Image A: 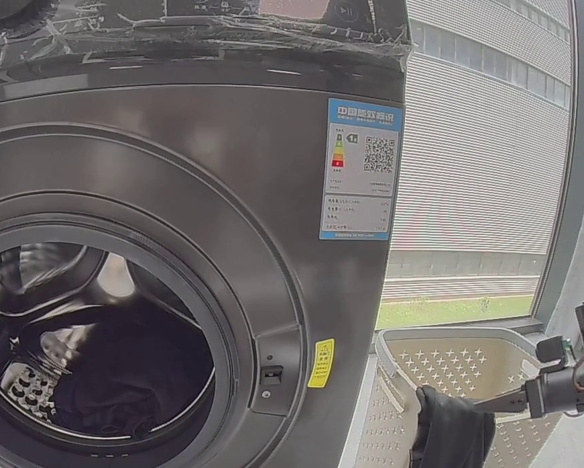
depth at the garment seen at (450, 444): 44.7 cm
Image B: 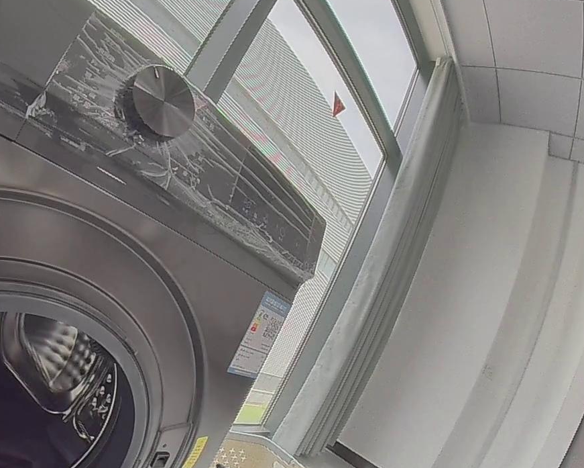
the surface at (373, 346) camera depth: 221.7 cm
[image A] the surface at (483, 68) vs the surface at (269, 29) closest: the surface at (269, 29)
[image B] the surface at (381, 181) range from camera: 231.9 cm
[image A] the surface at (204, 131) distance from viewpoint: 24.5 cm
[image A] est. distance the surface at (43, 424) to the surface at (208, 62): 45.1 cm
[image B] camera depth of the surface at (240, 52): 113.1 cm
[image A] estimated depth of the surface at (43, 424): 32.4 cm
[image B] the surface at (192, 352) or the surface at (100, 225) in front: the surface at (100, 225)
